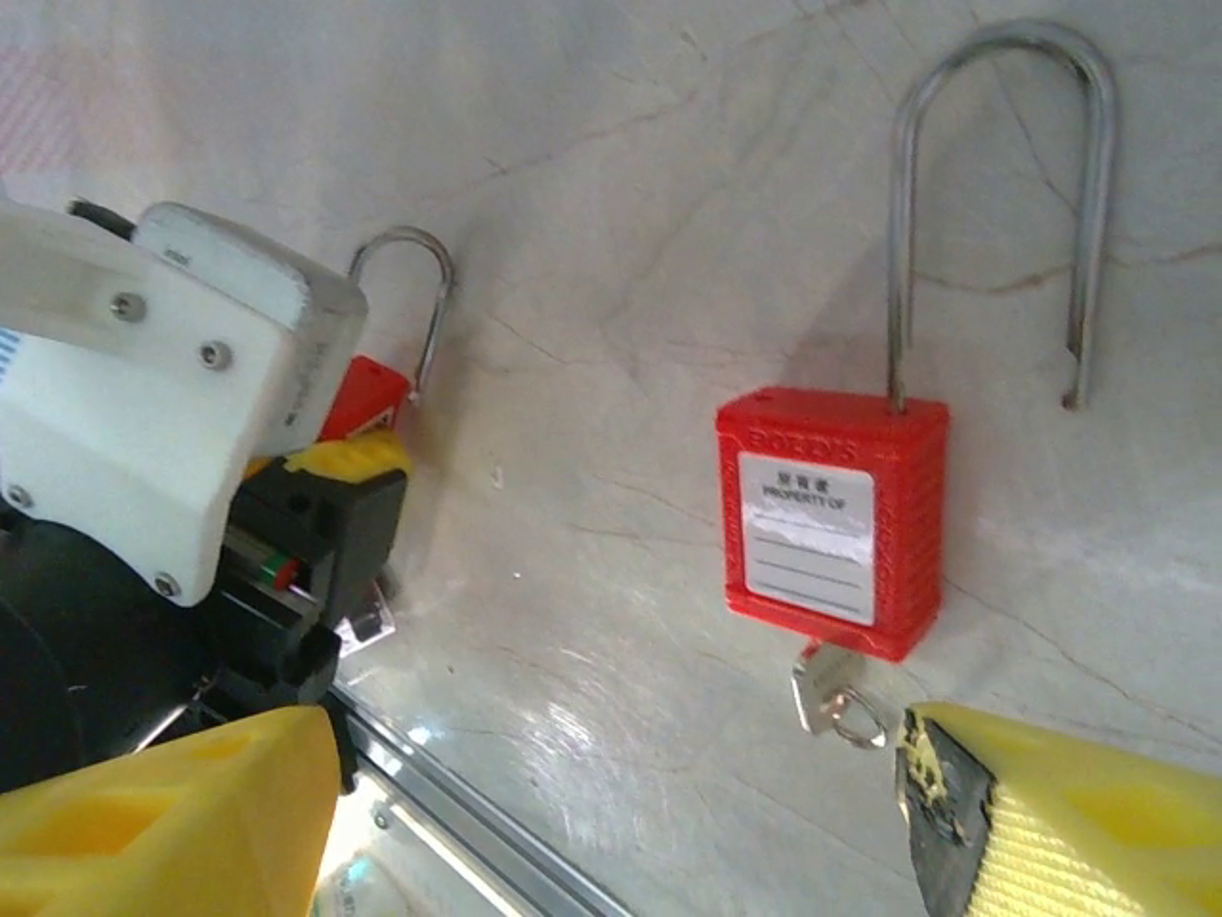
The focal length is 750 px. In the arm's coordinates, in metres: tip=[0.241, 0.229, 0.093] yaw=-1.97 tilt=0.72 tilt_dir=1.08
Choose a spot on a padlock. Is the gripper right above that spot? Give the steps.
Padlock: pixel (833, 476)
Where the gripper would land: (841, 550)
Error right in the picture ≈ -0.004 m
Error up in the picture ≈ 0.014 m
Picture right, in the arm's axes = (cos(yaw), sin(yaw)) = (cos(-1.97), sin(-1.97)) = (-0.389, -0.921)
Picture up, in the arm's axes = (-sin(yaw), cos(yaw)) = (0.921, -0.389)
Move = error right × picture right + error up × picture up = -0.004 × (-0.389, -0.921) + 0.014 × (0.921, -0.389) = (0.014, -0.002) m
Goal = tip + move = (0.241, 0.229) + (0.014, -0.002) = (0.255, 0.227) m
Length of the move = √(0.014² + (-0.002)²) = 0.014 m
Lined up (within 0.02 m)? 0.014 < 0.02, so yes
